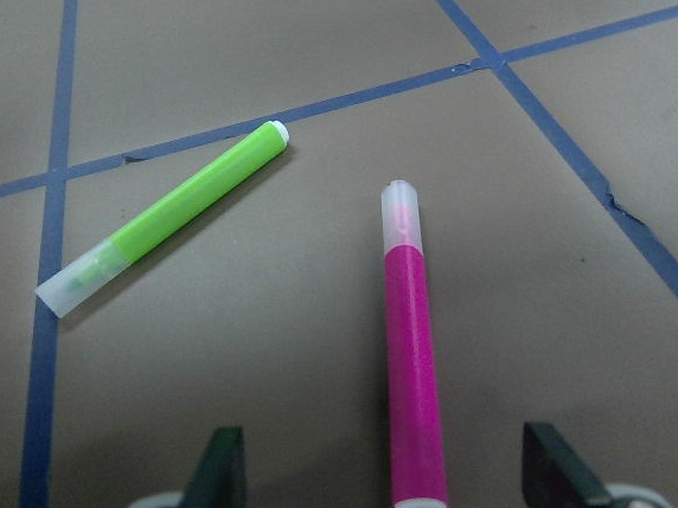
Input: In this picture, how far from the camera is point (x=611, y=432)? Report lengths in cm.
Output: 17.6 centimetres or so.
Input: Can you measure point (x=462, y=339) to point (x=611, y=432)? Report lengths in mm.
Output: 56 millimetres
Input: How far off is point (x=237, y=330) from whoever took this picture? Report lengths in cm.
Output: I'd say 21.7 centimetres.
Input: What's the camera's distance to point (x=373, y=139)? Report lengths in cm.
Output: Maybe 27.5 centimetres.
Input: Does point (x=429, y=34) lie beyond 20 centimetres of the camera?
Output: yep
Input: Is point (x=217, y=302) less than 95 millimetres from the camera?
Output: nope
